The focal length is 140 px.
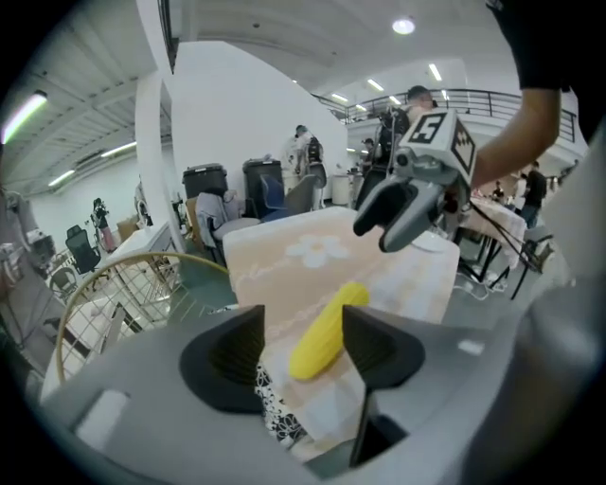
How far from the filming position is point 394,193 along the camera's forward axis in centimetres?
19.0

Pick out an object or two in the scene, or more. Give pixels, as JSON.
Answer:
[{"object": "corn cob", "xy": [326, 332]}]

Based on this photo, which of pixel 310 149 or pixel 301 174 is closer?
pixel 310 149

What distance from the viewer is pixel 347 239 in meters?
0.445

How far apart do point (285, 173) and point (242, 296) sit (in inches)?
110.09

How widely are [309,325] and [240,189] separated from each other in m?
2.856

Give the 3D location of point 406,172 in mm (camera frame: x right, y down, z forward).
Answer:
(147, -91, 168)

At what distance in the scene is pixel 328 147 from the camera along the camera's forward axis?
3446mm

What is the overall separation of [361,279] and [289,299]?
153mm

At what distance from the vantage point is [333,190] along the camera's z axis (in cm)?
363.5

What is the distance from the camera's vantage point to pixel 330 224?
22.03 inches

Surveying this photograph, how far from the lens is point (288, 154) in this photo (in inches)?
113.26

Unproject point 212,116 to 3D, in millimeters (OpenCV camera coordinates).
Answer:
(-1565, -2056, 1761)

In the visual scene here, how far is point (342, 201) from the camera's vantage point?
143.12 inches

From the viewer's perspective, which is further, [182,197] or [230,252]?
[182,197]

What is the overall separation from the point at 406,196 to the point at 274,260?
0.317 metres

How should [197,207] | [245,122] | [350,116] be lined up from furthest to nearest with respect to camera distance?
[350,116], [245,122], [197,207]

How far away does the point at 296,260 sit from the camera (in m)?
0.359
